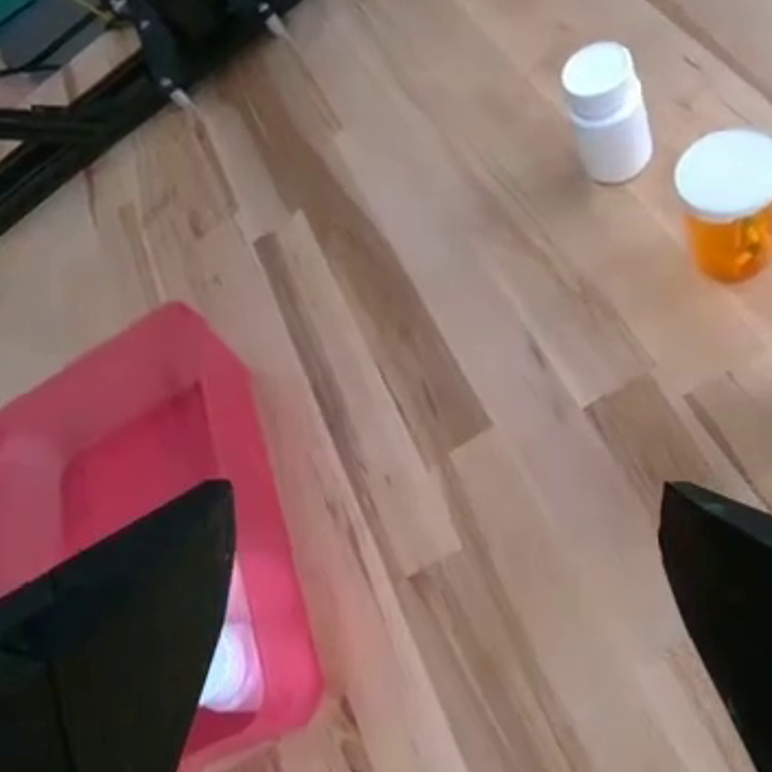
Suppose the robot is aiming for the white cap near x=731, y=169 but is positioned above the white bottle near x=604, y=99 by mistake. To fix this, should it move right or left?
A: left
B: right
B
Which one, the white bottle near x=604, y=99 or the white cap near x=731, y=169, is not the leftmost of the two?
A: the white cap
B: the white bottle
A
